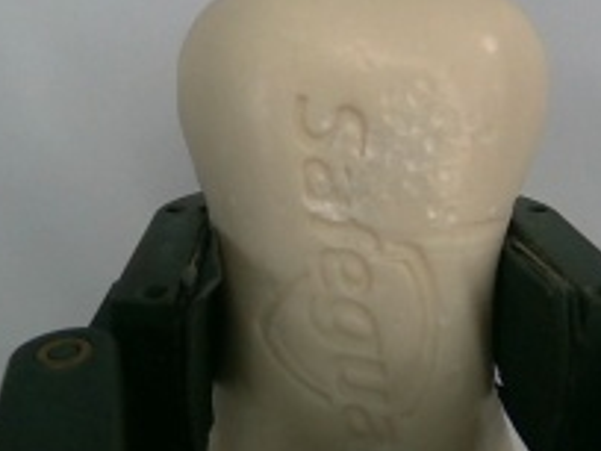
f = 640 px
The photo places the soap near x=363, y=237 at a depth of 0.069 m.
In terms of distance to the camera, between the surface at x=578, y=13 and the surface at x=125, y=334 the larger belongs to the surface at x=578, y=13.
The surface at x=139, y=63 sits 0.169 m from the camera.
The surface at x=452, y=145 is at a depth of 0.068 m.
